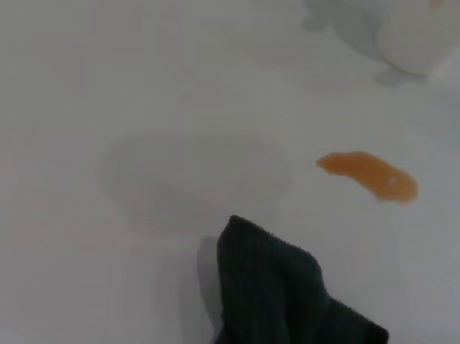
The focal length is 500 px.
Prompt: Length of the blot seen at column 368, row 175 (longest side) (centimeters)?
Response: 5.2

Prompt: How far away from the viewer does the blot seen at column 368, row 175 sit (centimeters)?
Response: 29.1

